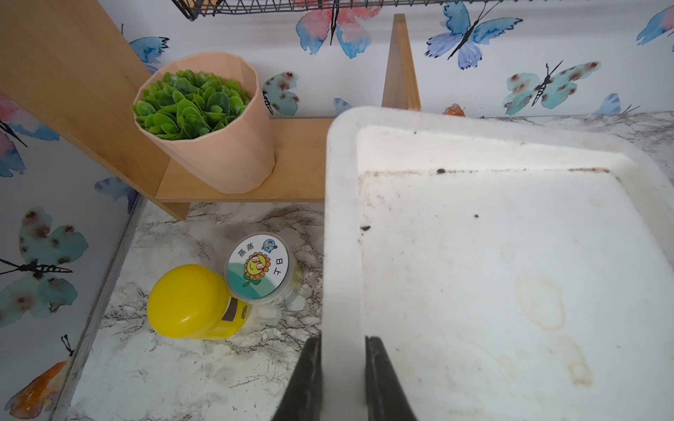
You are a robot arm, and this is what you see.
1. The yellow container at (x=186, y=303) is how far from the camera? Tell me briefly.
From the lens, the yellow container at (x=186, y=303) is about 24.2 centimeters away.
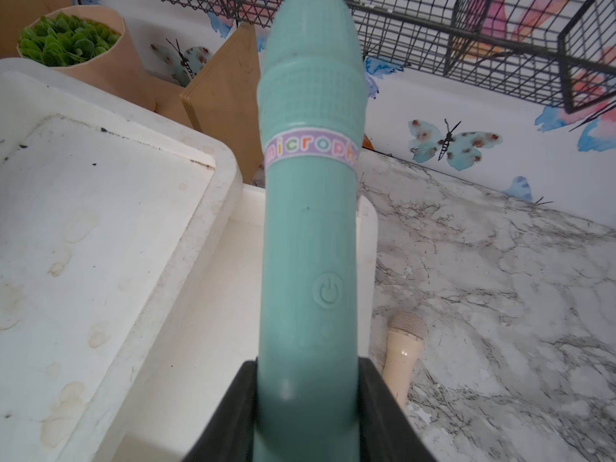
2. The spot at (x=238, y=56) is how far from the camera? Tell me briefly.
From the lens, the spot at (x=238, y=56) is about 32.1 centimeters away.
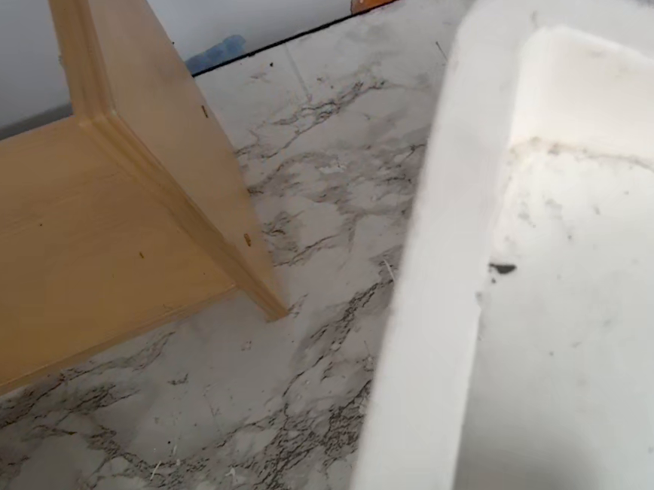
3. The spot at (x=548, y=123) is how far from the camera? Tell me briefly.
From the lens, the spot at (x=548, y=123) is about 11.8 centimeters away.
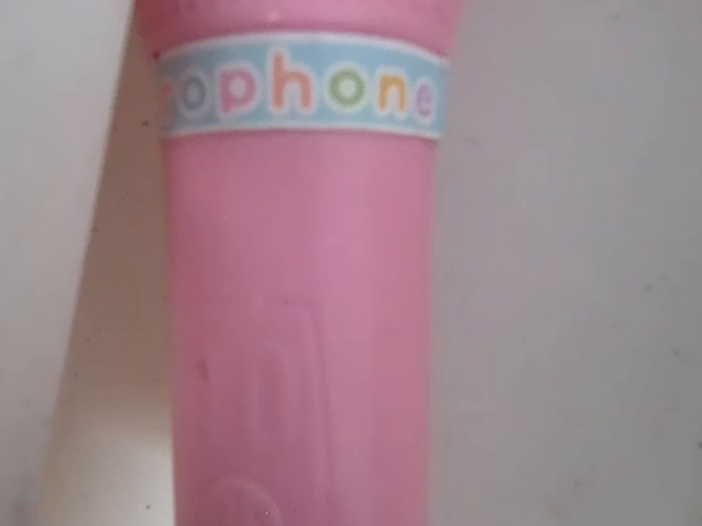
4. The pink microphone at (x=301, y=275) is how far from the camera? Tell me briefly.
From the lens, the pink microphone at (x=301, y=275) is about 7.1 centimeters away.
